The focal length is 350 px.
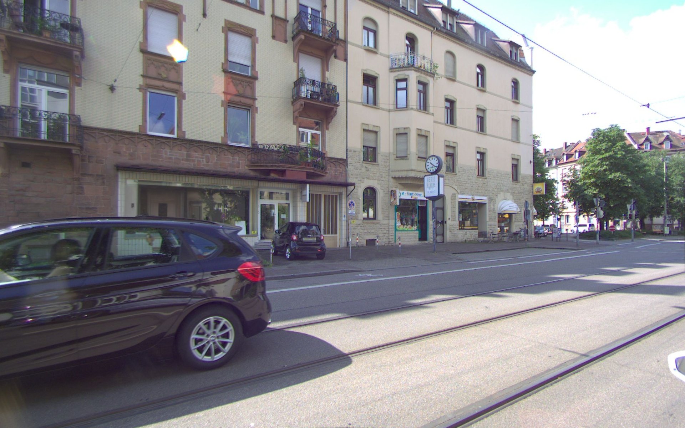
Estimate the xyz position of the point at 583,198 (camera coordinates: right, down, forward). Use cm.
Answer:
(2985, -225, 4407)

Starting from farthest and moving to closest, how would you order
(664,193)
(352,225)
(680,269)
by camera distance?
(664,193) > (352,225) > (680,269)

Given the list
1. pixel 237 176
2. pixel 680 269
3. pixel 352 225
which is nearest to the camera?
pixel 680 269

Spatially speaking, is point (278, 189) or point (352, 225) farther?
point (352, 225)

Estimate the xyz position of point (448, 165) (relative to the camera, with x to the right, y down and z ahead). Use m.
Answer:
(8.66, -4.12, 29.47)

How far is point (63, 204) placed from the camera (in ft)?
44.7

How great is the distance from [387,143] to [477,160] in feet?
33.1

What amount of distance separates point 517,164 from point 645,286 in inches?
1016

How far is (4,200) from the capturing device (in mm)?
12678

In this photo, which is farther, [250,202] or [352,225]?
[352,225]

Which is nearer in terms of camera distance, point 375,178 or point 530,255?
point 530,255

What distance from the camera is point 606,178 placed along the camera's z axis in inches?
1739

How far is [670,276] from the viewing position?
9.85 meters

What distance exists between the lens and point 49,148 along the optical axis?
1343 centimetres

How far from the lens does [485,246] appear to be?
22.0 metres

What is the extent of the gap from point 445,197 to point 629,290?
18.7 metres

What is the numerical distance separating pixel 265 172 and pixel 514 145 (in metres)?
23.9

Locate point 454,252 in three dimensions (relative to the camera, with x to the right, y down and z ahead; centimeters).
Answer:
(579, 184, 1855)

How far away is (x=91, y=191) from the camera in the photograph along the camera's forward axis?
14.1 m

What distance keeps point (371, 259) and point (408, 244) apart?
7356 millimetres

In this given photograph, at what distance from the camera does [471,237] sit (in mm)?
27886

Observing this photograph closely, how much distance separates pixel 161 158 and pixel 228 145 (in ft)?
10.1

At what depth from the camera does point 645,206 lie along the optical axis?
5004 centimetres
